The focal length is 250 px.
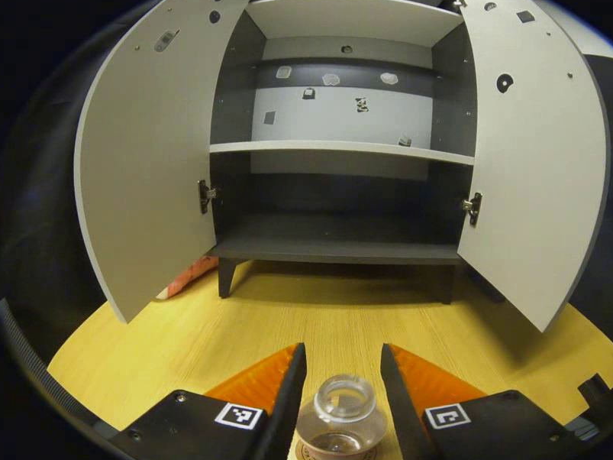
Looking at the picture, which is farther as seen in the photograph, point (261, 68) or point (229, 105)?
point (261, 68)

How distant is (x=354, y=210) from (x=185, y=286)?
1.554ft

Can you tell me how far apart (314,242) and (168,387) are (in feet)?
1.24

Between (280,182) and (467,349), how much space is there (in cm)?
58.8

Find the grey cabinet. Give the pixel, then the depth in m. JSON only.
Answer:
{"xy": [338, 149], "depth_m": 0.335}

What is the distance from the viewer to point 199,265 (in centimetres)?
52.8

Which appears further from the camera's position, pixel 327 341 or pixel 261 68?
pixel 261 68

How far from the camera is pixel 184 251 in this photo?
324 mm

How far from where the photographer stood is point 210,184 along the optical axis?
38.8cm

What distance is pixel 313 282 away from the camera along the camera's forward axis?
0.53 m

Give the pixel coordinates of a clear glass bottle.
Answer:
(342, 422)

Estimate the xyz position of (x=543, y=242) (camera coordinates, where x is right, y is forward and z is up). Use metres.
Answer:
(0.253, 0.169, -0.010)

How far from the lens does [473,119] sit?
1.056 ft

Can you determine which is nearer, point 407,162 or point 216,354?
point 216,354

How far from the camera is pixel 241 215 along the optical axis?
0.57 metres

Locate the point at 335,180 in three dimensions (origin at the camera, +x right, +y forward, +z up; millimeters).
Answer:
(70, 599, 141)

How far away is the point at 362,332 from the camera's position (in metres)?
0.37

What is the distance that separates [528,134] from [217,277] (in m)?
0.67

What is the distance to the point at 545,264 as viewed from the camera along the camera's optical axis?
16.3cm
